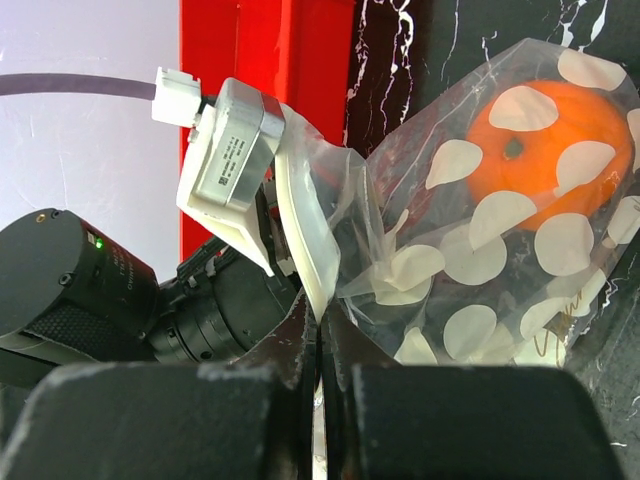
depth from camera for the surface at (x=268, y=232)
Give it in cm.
It's about 17.7cm away.

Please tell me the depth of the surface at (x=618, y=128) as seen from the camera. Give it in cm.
It's 17.9cm away.

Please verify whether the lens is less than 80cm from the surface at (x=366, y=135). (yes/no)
yes

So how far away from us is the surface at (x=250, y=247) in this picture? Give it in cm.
Its depth is about 16.1cm.

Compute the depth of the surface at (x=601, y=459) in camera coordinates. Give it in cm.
It's 2.9cm away.

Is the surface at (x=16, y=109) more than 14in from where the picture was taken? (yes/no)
yes

